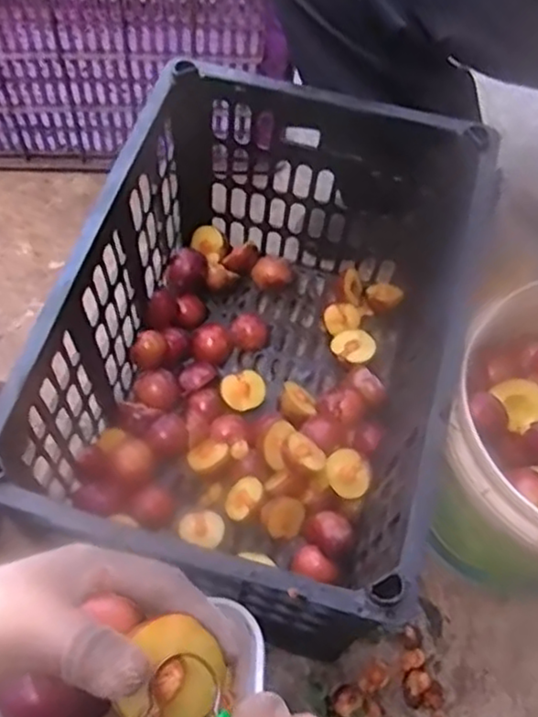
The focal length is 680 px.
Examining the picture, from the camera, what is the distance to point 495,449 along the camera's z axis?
61.8cm

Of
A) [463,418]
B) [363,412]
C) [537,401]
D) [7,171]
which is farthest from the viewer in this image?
[7,171]

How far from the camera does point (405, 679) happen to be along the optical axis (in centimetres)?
70.3

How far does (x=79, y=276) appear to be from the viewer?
59.1 centimetres

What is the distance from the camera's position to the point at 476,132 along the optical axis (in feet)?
2.258

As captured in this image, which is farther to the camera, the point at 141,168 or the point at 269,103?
the point at 269,103

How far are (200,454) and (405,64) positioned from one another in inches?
19.52

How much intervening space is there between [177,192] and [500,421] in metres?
0.459

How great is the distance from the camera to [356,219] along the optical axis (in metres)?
0.814

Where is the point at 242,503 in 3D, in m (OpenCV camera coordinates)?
(-0.031, 0.163, 0.744)

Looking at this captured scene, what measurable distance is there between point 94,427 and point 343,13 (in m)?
0.515

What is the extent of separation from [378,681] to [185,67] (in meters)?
0.667

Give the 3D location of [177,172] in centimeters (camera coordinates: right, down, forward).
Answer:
(-10.8, -21.5, 80.9)

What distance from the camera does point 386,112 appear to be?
70.7 cm

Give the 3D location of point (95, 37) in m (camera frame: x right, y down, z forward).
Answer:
(-0.214, -0.390, 0.854)

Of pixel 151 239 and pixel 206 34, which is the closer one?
pixel 151 239

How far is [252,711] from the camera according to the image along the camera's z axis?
26.9 centimetres

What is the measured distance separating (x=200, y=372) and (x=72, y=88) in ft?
1.418

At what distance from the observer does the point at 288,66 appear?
90.2 cm

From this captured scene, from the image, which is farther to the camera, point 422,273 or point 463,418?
point 422,273

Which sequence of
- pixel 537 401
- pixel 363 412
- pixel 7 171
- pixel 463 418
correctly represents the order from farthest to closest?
pixel 7 171, pixel 363 412, pixel 537 401, pixel 463 418

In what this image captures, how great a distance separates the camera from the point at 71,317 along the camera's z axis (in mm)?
588

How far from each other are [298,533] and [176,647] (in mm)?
457
